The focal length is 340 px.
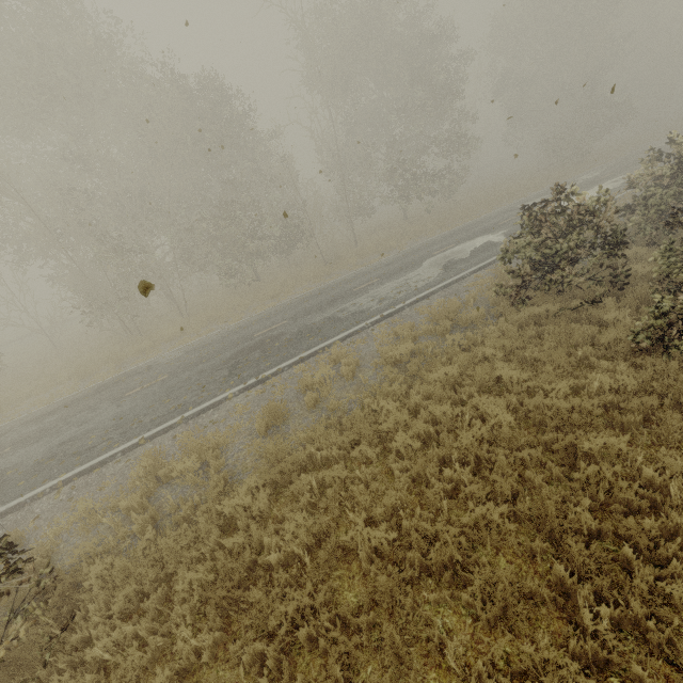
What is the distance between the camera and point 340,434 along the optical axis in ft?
24.5

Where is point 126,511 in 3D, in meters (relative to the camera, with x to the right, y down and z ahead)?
(-4.33, 3.42, 6.87)

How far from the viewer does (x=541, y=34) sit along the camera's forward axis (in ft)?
99.9

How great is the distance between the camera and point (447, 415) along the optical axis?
651 cm

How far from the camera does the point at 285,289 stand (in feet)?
70.7

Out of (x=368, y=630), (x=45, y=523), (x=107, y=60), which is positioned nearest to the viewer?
(x=368, y=630)

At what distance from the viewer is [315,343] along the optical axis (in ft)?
38.5

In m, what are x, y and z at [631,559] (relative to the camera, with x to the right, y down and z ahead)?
(3.30, 2.49, 3.89)

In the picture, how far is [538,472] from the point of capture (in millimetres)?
5398

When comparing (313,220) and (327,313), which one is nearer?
(327,313)

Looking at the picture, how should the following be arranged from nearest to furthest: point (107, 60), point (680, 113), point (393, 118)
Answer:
point (107, 60) → point (393, 118) → point (680, 113)

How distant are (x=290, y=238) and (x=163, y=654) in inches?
868

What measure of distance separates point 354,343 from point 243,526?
256 inches

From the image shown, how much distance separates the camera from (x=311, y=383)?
30.1 ft

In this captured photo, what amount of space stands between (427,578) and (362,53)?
31285 millimetres

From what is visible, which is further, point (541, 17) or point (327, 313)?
point (541, 17)

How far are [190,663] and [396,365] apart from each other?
22.5 feet

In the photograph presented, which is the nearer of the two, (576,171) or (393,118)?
(393,118)

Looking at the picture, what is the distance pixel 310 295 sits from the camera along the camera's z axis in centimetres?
1755
